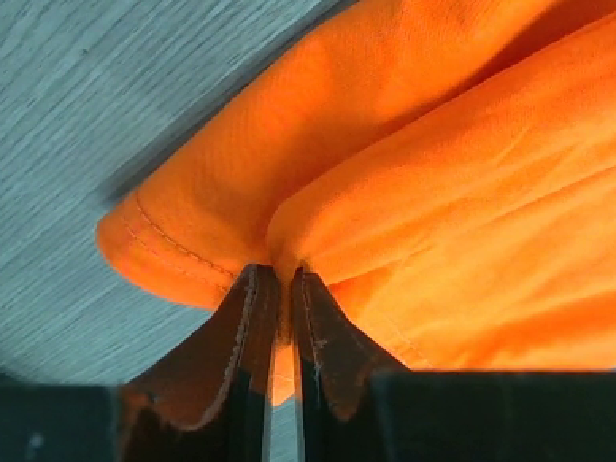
does the spot at (489, 51) sit closer to the lens than the spot at (51, 456) does
True or false? False
What's the distance to the spot at (88, 57) from the camera position (m)? Answer in a sentence. It's 0.13 m away.
Tell me which of the spot at (518, 421) and the spot at (324, 24) is more distant from the lens. Answer in a sentence. The spot at (324, 24) is farther.
Checking: how far is the spot at (127, 70) from my camera right now (m)? Answer in a sentence. The depth is 0.13 m.
Between the spot at (51, 456) and the spot at (324, 24), how far is it (m)? Tell me briefly. Around 0.11 m, point to point.
Estimate the camera's range to the spot at (327, 327). I need it in m. Tell me briefly. Approximately 0.10 m.
Could you tell me how far apart the spot at (127, 70) and the spot at (327, 327) really are (m)? Answer in a sentence. I get 0.07 m.
